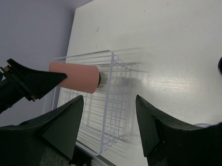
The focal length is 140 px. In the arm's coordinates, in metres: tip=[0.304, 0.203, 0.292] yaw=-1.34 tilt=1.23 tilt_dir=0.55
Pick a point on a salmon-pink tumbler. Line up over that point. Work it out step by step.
Salmon-pink tumbler: pixel (74, 77)
Where the gripper would land: (184, 107)
Gap right in the image ≈ -0.205 m
Gap up in the image ≈ 0.078 m
Image right, in the arm's axes = (cos(yaw), sin(yaw)) = (cos(-1.34), sin(-1.34)) = (0.229, -0.973)
Image up, in the arm's axes = (-sin(yaw), cos(yaw)) = (0.973, 0.229)
Move = gap right × image right + gap up × image up = -0.205 × (0.229, -0.973) + 0.078 × (0.973, 0.229) = (0.029, 0.217) m
Target = tip + move = (0.304, 0.203) + (0.029, 0.217) = (0.333, 0.420) m
Length of the move = √(0.029² + 0.217²) = 0.219 m
Lined up to begin with (within 0.02 m)? 0.219 ≥ 0.02, so no
